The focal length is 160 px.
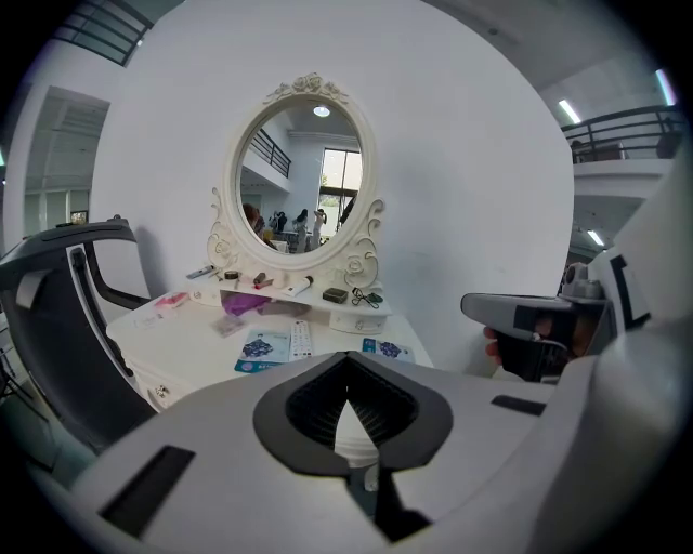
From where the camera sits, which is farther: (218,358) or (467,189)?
(467,189)

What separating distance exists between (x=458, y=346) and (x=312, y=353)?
2.287 ft

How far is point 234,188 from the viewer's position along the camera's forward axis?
0.47 meters

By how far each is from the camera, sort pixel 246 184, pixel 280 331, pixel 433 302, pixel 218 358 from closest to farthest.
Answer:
pixel 218 358
pixel 280 331
pixel 246 184
pixel 433 302

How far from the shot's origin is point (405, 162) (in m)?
0.47

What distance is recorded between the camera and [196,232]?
0.51 m

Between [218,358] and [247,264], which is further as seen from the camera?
[247,264]

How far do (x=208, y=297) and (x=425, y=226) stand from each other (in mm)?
786

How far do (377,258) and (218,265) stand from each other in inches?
22.96

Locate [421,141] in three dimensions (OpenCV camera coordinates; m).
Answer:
(0.260, -0.464, 0.439)

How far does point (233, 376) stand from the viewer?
262 millimetres

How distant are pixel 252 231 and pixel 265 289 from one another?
235 mm

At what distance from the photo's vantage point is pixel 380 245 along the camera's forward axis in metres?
0.55

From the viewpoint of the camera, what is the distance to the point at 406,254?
563mm

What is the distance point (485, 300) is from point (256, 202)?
0.67 meters

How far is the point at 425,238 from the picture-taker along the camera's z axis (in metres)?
0.55

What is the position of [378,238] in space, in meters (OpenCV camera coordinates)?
(0.110, -0.126, 0.542)

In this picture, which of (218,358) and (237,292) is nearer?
(218,358)

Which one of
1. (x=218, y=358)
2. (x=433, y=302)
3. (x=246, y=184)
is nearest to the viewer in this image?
(x=218, y=358)

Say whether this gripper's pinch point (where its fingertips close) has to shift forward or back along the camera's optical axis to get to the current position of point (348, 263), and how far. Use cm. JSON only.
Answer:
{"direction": "forward", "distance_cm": 41.2}

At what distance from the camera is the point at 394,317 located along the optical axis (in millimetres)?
600

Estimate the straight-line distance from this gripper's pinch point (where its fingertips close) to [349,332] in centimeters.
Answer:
38.4

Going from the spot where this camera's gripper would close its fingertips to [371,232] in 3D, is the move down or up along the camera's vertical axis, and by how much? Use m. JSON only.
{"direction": "up", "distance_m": 0.194}

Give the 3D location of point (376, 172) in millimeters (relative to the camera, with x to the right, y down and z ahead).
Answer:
(95, -325, 460)

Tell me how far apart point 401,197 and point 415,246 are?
0.18 m

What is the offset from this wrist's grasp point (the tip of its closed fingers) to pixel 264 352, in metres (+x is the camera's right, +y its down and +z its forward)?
(-0.200, 0.128, 0.232)

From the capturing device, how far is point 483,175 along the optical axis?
1.501ft
